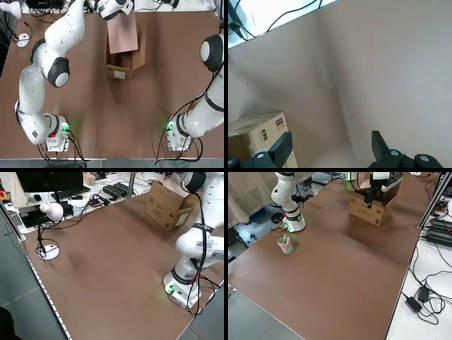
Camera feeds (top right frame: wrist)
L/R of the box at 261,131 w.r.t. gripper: left
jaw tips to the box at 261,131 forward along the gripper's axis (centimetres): 27.3
